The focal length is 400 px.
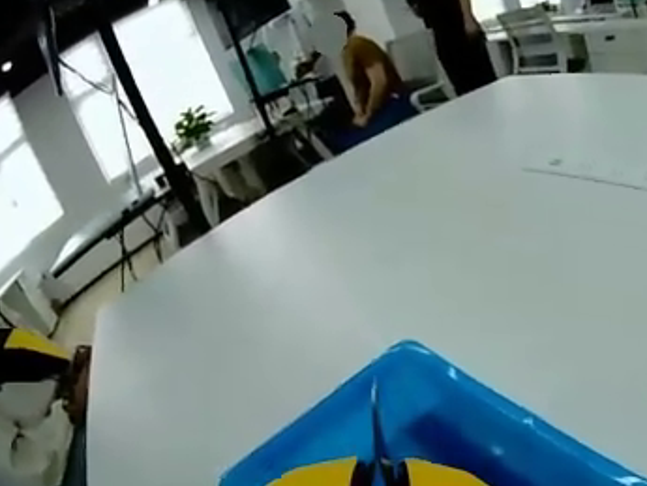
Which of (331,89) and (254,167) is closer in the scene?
(331,89)

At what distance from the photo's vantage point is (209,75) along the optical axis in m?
4.048

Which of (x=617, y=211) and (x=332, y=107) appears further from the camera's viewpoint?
(x=332, y=107)

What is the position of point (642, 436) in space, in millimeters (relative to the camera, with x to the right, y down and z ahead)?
(151, 93, 128)

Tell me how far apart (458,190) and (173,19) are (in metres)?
4.476

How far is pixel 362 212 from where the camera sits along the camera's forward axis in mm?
492

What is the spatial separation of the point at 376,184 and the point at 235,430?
404mm

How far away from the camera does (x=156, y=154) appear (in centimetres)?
83.0

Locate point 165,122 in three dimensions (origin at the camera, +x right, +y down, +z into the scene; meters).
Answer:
(-1.740, -1.309, 3.953)

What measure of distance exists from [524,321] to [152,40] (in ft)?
15.083

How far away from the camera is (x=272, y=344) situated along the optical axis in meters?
0.330

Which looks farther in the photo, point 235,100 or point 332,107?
point 235,100

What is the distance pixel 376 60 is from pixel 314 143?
24.35 inches

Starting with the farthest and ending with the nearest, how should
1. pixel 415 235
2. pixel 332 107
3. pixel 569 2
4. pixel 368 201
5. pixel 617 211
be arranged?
pixel 569 2 > pixel 332 107 > pixel 368 201 > pixel 415 235 > pixel 617 211

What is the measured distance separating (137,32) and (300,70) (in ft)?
8.550

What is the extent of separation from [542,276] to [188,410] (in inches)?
11.85

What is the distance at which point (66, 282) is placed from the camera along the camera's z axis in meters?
3.778

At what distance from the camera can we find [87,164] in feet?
12.028

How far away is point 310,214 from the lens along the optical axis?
1.856 feet

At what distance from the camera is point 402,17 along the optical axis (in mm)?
3289

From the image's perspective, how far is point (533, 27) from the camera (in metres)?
2.123

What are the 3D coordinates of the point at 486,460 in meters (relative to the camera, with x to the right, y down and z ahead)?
(0.075, 0.104, 0.157)

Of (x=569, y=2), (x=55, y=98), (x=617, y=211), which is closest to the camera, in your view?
(x=617, y=211)
